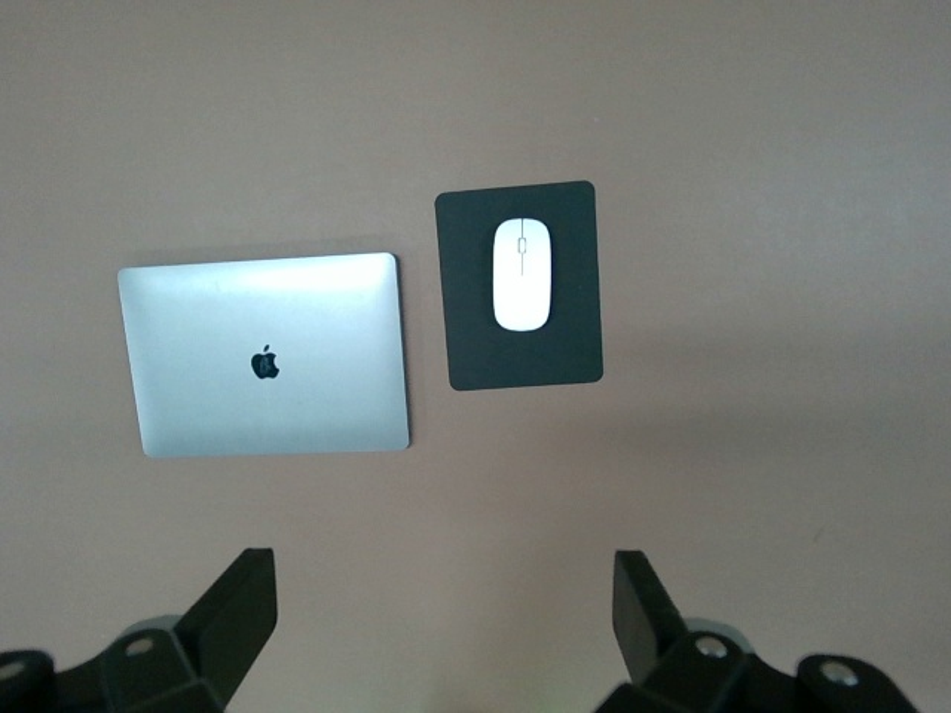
- When the mouse is pulled away from the laptop, which side of the mouse goes last, left or right?
= left
- If you resized a life-size image of the laptop to match the actual dimensions of the mouse, would you be shrinking it?
= yes
- Would the gripper need to open less wide for the laptop than for the mouse?
= no
- If the laptop were knocked straight sideways toward the farther of the photo's left and right edges, which edge would it head for, right or left?
= right
- With y growing downward, would a filter keeping objects whose y is smaller than the y of the mouse keep the laptop?
= no
